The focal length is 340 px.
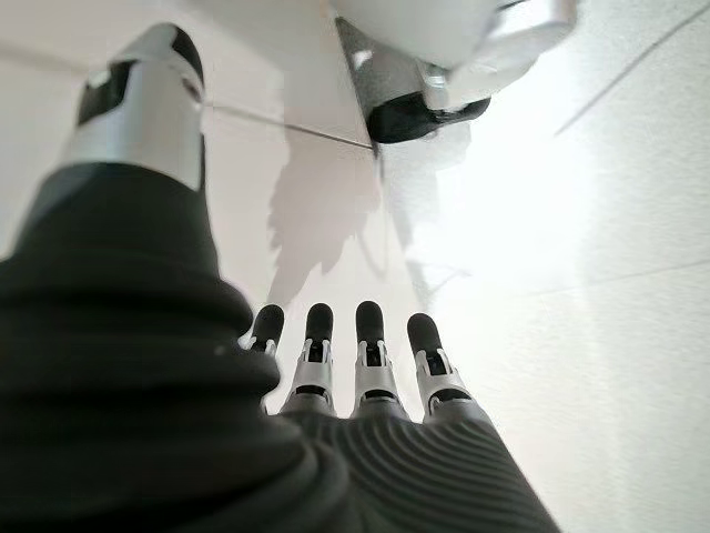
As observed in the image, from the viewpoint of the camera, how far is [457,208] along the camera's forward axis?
0.611m

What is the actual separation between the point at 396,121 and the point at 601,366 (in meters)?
0.530

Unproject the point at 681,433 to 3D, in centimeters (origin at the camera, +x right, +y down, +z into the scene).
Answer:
(57.6, 30.5, 57.7)

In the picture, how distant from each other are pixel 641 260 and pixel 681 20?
34.1cm

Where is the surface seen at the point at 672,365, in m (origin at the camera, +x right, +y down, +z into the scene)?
(0.547, 0.189, 0.565)

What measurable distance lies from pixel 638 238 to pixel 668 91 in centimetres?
21.2

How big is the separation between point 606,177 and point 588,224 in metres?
0.076

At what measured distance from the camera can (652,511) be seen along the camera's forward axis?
60.4 cm

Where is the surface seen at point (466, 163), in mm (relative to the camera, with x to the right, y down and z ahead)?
(232, -142, 594)

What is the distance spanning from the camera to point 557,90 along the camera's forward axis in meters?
0.543

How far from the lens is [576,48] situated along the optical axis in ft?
1.727

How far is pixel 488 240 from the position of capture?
60.6cm

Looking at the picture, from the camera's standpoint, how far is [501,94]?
564mm

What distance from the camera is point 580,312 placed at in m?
0.586

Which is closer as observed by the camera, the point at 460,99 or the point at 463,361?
the point at 460,99

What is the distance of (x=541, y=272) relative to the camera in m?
0.593

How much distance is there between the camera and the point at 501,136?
0.573m

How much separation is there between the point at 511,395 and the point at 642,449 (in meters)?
0.216

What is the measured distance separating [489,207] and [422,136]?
0.171 metres
